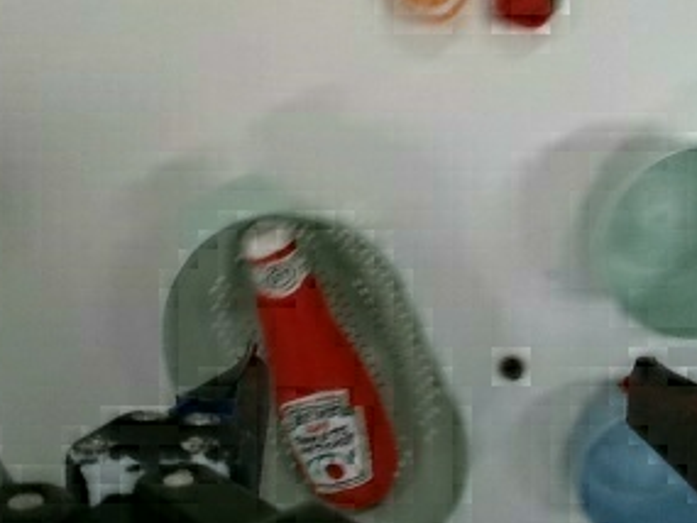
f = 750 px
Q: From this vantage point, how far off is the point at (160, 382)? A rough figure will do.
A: approx. 53 centimetres
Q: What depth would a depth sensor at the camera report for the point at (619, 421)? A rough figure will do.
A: approx. 55 centimetres
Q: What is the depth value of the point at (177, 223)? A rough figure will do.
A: approx. 53 centimetres
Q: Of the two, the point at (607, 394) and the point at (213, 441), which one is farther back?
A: the point at (607, 394)
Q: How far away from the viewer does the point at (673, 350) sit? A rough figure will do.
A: approx. 55 centimetres
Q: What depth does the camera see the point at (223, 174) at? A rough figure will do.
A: approx. 54 centimetres
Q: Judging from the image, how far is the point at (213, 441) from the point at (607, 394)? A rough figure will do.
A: approx. 49 centimetres
